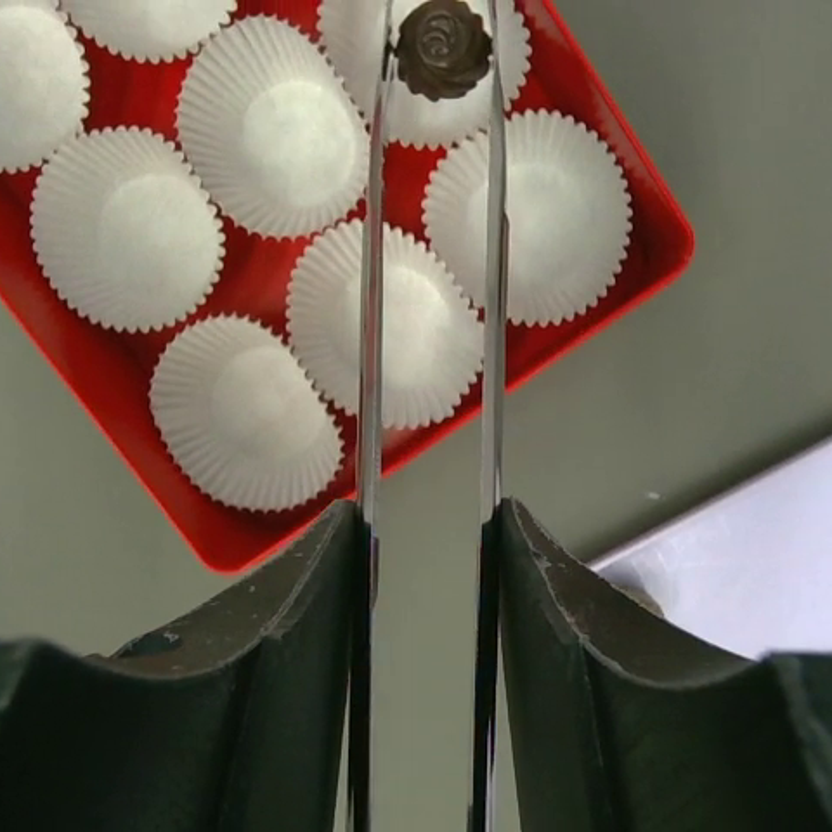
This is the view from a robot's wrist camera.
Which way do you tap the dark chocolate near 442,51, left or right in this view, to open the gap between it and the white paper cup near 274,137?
Right.
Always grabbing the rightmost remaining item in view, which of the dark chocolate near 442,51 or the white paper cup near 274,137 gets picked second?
The white paper cup.
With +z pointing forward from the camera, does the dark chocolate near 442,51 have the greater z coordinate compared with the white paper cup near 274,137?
No.
